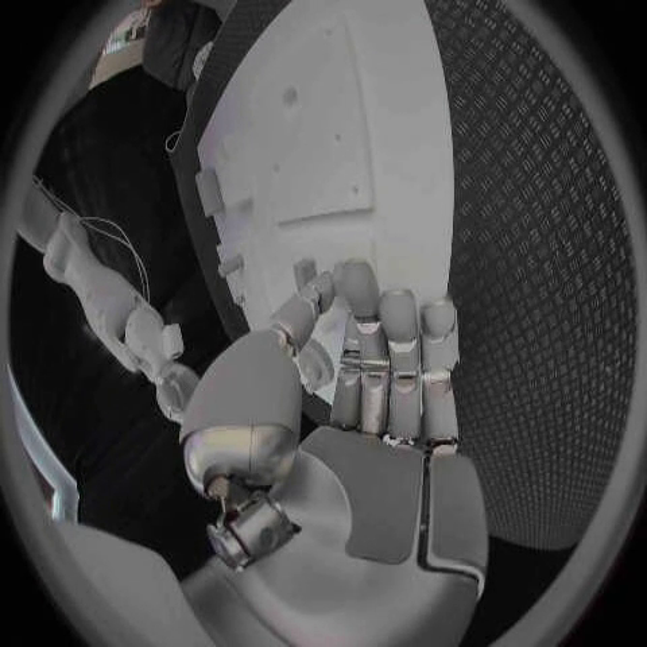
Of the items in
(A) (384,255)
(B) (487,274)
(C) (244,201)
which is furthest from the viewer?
(C) (244,201)

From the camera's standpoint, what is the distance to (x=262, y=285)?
0.26 meters

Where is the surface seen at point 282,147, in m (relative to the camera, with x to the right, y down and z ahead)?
(-0.038, -0.120, 0.127)

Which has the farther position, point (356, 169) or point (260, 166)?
point (260, 166)

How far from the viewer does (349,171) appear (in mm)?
103

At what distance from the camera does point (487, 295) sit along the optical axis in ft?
0.29

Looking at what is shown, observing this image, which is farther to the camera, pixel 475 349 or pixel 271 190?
pixel 271 190

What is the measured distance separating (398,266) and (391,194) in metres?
0.04

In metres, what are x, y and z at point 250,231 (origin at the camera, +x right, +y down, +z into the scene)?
(-0.104, -0.100, 0.224)

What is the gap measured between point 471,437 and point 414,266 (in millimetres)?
148

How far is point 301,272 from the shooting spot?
150 millimetres

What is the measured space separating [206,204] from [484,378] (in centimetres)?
37.3

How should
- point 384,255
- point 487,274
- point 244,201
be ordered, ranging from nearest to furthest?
1. point 487,274
2. point 384,255
3. point 244,201

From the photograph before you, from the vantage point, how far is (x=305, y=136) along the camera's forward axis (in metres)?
0.11

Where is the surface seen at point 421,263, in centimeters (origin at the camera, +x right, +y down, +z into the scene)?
(6.2, -3.1, 10.8)

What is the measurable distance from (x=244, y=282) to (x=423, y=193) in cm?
27.1

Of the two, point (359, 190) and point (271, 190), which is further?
point (271, 190)

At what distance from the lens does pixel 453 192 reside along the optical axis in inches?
3.11

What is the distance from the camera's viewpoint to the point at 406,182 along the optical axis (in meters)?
0.09

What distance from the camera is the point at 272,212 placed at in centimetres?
16.9

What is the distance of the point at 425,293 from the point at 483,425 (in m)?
0.12

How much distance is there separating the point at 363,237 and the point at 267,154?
115 mm

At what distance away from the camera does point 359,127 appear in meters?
0.09
